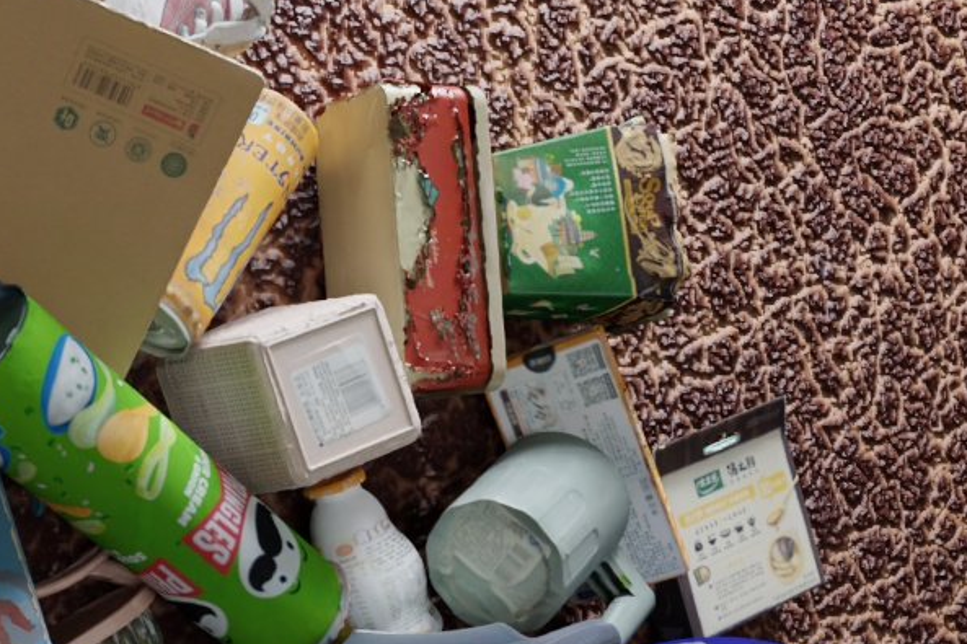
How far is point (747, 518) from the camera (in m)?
0.90
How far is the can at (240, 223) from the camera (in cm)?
77.4
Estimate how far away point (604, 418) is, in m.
0.86
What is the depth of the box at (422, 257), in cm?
81.4
